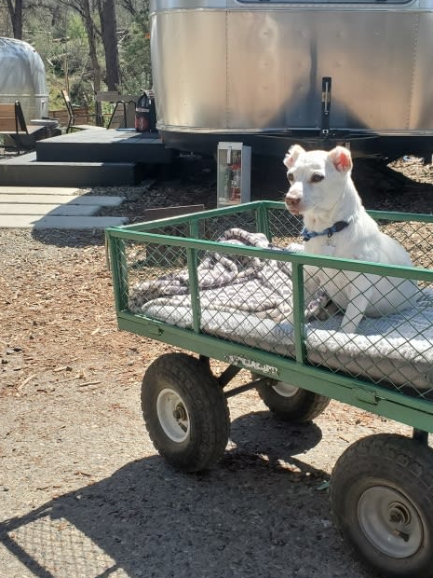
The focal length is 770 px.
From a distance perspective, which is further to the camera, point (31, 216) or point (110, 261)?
point (31, 216)

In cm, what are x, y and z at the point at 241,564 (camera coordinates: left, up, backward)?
(-10, -105, -296)

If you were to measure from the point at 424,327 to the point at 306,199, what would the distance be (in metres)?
0.72

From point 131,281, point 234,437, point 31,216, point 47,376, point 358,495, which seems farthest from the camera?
point 31,216

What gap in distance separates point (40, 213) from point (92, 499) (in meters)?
6.36

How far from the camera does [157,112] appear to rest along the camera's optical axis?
358 inches

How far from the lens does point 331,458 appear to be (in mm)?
3807

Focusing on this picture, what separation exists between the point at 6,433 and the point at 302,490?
1719mm

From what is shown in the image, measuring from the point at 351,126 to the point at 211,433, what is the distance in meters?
5.39

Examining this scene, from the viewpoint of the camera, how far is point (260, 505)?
338 cm

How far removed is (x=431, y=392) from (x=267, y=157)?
735cm

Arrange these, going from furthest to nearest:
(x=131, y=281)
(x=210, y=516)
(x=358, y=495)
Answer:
(x=131, y=281), (x=210, y=516), (x=358, y=495)

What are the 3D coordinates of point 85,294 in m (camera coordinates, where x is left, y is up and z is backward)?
(1.13, -0.04, -6.63)

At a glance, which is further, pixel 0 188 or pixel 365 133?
pixel 0 188

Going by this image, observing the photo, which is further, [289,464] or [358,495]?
[289,464]

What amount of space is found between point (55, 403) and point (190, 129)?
465cm

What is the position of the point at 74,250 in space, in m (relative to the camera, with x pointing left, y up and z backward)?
(1.45, 0.40, -7.87)

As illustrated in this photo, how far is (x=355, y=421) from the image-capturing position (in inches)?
166

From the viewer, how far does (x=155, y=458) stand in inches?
153

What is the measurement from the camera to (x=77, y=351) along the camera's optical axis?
17.8 ft

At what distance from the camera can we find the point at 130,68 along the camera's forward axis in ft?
91.7

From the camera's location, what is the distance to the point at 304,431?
4.12 m

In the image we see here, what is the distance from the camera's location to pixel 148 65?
86.2 ft
